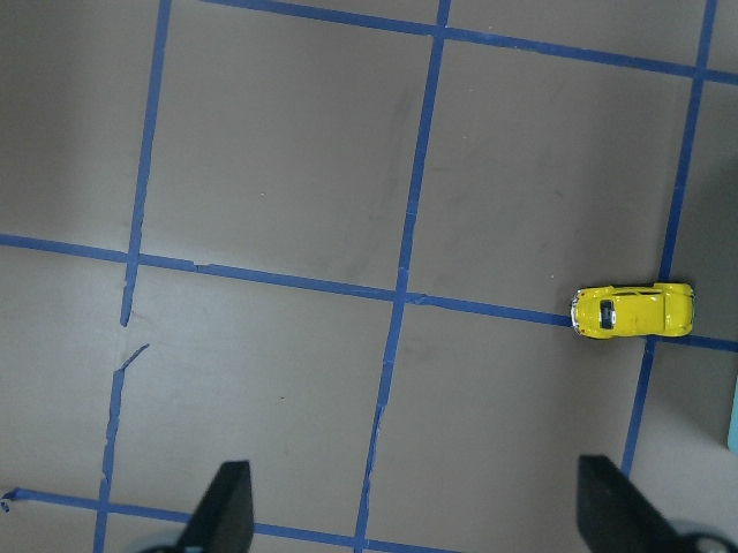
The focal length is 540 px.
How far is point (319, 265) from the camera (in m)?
0.49
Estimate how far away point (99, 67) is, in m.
0.48
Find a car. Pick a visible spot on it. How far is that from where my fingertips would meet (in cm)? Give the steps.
Where the fingertips would meet: pixel (410, 469), depth: about 16.0 cm
Car: pixel (608, 311), depth: about 46.7 cm
Forward = object depth - fingertip depth = 46.7 - 16.0 = 30.7 cm
Right of the fingertips: about 19.5 cm
Down from the fingertips: about -2.7 cm
Distance = sqrt(forward^2 + right^2 + down^2) = sqrt(30.7^2 + 19.5^2 + (-2.7)^2) = 36.5 cm
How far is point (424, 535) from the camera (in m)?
0.51
